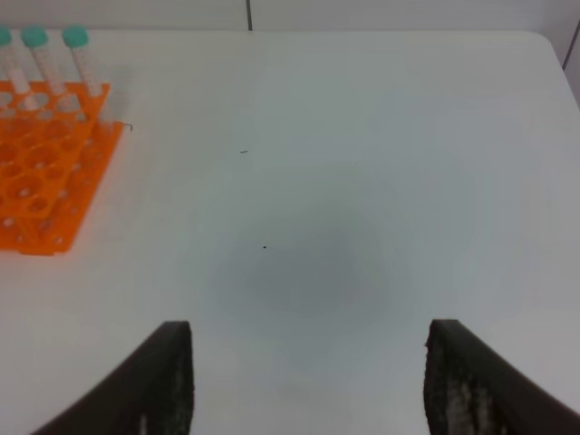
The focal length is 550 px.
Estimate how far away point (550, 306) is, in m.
0.423
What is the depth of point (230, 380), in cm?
38.7
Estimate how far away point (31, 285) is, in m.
0.439
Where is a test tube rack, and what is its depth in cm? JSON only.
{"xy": [55, 151], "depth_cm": 46.1}
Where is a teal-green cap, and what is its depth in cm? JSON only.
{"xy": [75, 36], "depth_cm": 47.4}
